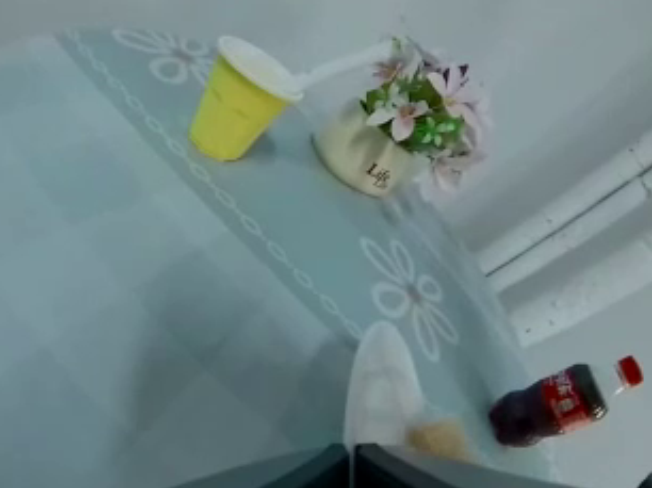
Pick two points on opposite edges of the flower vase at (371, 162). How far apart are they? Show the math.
Actual size ≈ 11.2 cm
Edge pixels: (330, 121), (395, 186)
Size in the image = √((395 - 330)² + (186 - 121)²) = 92 px
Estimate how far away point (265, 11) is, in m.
0.48
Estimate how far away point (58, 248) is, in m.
0.12
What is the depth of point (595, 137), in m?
0.77
